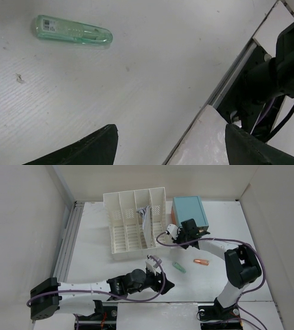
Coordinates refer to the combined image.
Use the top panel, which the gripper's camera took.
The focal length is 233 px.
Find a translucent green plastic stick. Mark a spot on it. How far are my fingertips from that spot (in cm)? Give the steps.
Where the fingertips would meet: pixel (169, 129), depth: about 14.9 cm
Translucent green plastic stick: pixel (73, 31), depth: about 26.8 cm
Ahead = object depth - fingertip depth = 26.8 - 14.9 = 11.9 cm
Right of the fingertips: about -11.6 cm
Down from the fingertips: about -10.0 cm
Distance = sqrt(ahead^2 + right^2 + down^2) = sqrt(11.9^2 + (-11.6)^2 + (-10.0)^2) = 19.4 cm
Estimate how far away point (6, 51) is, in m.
0.238
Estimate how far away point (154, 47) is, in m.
0.337
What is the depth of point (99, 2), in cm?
31.0
